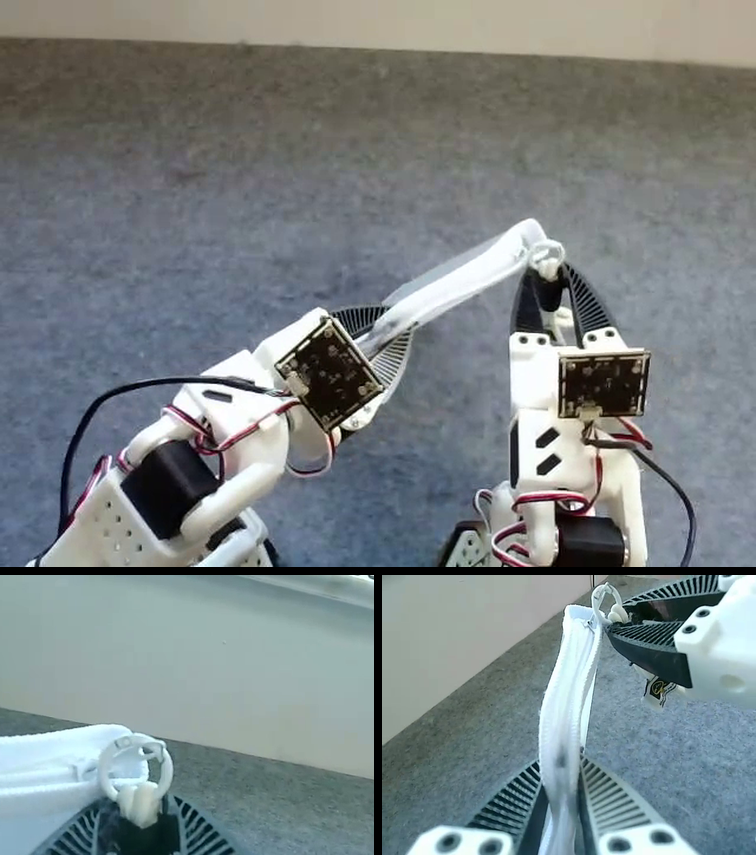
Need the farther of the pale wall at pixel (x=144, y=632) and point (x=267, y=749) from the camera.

Point (x=267, y=749).

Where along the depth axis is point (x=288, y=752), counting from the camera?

About 56.9 centimeters.

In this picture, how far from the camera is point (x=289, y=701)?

About 53.1 centimeters.

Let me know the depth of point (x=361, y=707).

About 54.1 centimeters.

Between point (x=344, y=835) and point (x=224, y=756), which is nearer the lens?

Point (x=344, y=835).

